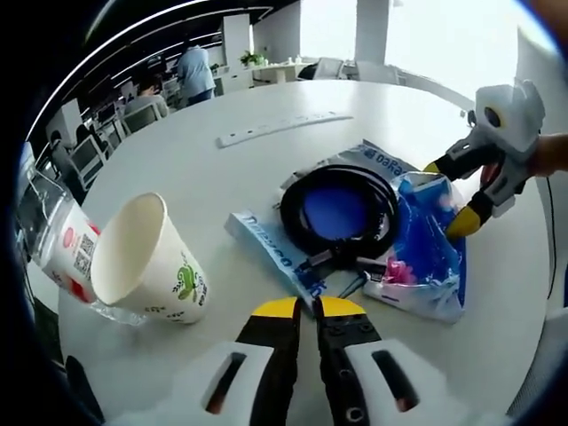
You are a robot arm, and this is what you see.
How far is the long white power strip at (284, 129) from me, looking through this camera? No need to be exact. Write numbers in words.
thirty-two centimetres

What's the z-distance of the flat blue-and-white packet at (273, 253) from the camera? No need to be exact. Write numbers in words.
fourteen centimetres

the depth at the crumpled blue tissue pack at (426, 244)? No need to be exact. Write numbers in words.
thirteen centimetres

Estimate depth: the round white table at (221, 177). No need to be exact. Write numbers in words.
twenty-three centimetres

